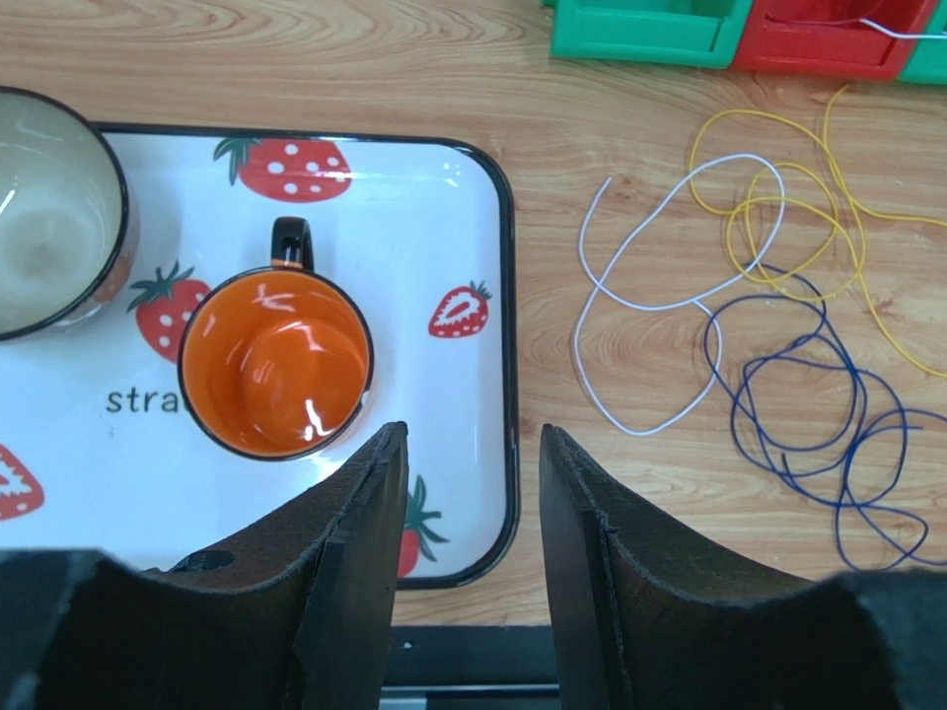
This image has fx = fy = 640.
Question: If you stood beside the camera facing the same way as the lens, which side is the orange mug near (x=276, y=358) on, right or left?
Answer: left

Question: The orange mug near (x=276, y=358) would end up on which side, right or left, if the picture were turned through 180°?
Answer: right

